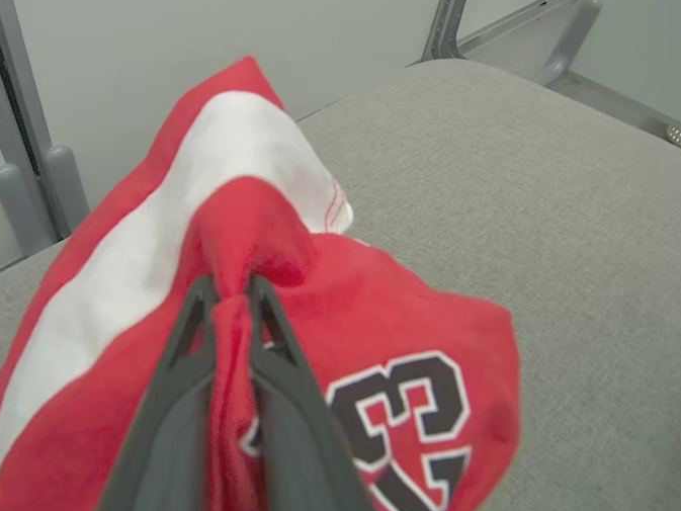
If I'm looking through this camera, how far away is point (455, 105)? approximately 58.1 centimeters
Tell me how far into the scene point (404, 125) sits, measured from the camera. approximately 53.9 centimeters
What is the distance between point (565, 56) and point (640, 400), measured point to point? approximately 100.4 centimeters
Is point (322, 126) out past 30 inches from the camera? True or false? false
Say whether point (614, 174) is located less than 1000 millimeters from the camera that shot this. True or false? true
